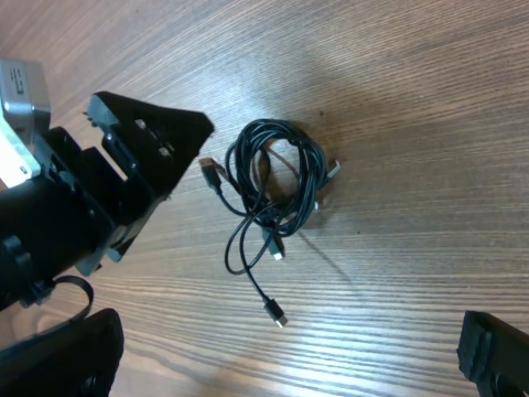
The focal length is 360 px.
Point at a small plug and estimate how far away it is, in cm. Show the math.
Position in the image: (272, 308)
Edges: (268, 302), (284, 324)
Size in pixels = √((284 − 268)² + (324 − 302)²) = 27 px
Physical size ≈ 2.9 cm
Distance = focal length × physical size ÷ size in pixels = 360 × 2.9 ÷ 27 = 38.7 cm
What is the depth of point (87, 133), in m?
0.504
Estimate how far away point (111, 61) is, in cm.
44.8
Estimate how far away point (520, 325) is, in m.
0.258
